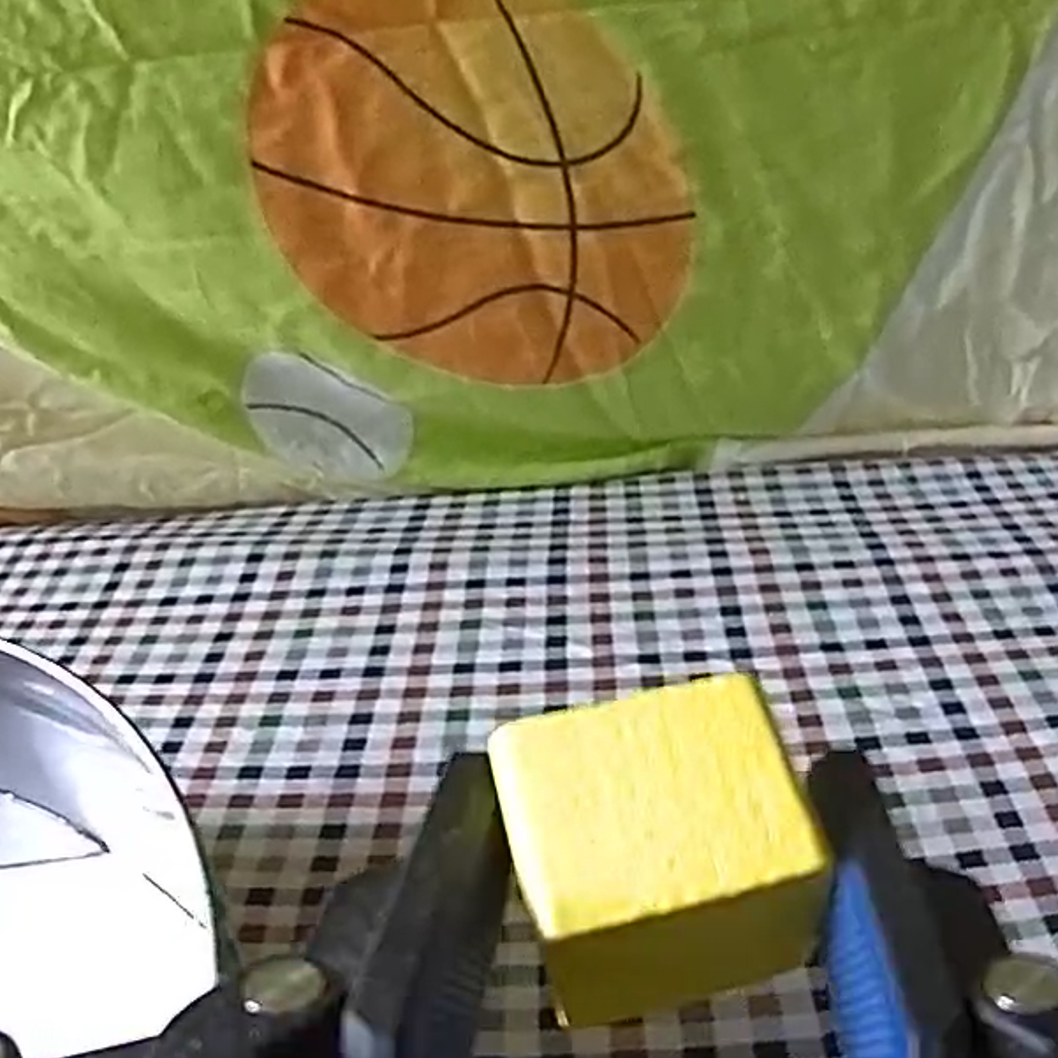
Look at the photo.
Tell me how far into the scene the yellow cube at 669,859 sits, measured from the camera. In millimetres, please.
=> The yellow cube at 669,859 sits about 97 millimetres away.
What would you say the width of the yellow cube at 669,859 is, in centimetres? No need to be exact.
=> About 3 centimetres across.
